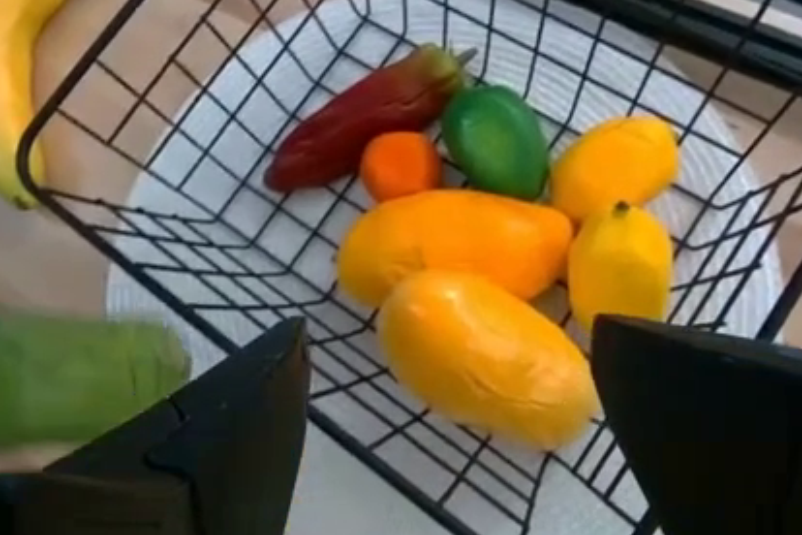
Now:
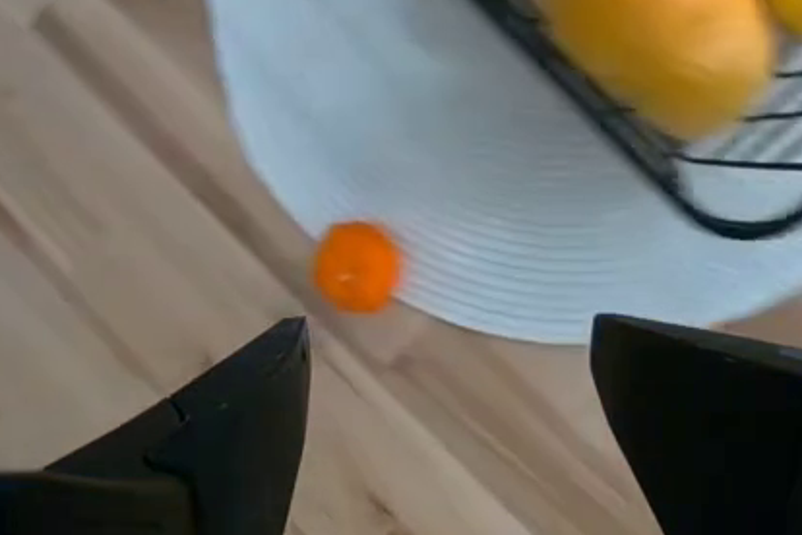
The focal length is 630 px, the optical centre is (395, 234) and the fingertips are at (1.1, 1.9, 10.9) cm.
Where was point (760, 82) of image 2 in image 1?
[592, 398]
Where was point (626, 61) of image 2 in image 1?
[478, 403]
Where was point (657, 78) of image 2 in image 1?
[506, 414]
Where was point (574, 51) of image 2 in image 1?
[430, 405]
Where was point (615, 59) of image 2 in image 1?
[468, 403]
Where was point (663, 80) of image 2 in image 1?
[511, 415]
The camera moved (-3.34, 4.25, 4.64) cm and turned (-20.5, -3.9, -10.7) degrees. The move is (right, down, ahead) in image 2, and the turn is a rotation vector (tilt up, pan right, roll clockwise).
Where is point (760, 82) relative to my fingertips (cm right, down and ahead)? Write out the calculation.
Match in image 1: (592, 398)
Lens distortion: small
With the camera's turn undone = (592, 398) rotated by (20.5, 3.9, 10.7) degrees = (619, 208)
Shift in x = 619 - 760 = -141 px
Pixels from centre = 619 - 395 = 224 px
Depth = (focal length * move right - pixels from centre * move ahead) / shift = (630 * (-3.34) - 224 * 4.64) / (-141) = (-2104.2 - 1039.36) / (-141) = -3143.56 / (-141) = 22.3 cm
Right of the camera = (x - centre x) * depth / focal length = (760 - 395) * 22.3 / 630 = 12.9 cm
Down from the camera = (y - centre y) * depth / focal length = (82 - 234) * 22.3 / 630 = -5.4 cm
Offset = (right, down, depth) - fingertips = (12.9, -5.4, 22.3) - (1.1, 1.9, 10.9) = (11.8, -7.3, 11.4) cm
Between the fingers? no
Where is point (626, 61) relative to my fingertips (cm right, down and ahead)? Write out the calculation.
Match in image 1: (478, 403)
Lens distortion: small
With the camera's turn undone = (478, 403) rotated by (20.5, 3.9, 10.7) degrees = (507, 191)
Shift in y = 191 - 61 = 130 px
Pixels from centre = 191 - 234 = -43 px
Depth = (focal length * move down - pixels from centre * move ahead) / shift = (630 * 4.25 - (-43) * 4.64) / 130 = (2677.5 - (-199.52)) / 130 = 2877.02 / 130 = 22.1 cm
Right of the camera = (x - centre x) * depth / focal length = (626 - 395) * 22.1 / 630 = 8.1 cm
Down from the camera = (y - centre y) * depth / focal length = (61 - 234) * 22.1 / 630 = -6.1 cm
Offset = (right, down, depth) - fingertips = (8.1, -6.1, 22.1) - (1.1, 1.9, 10.9) = (7.0, -8.0, 11.2) cm
Between the fingers? no
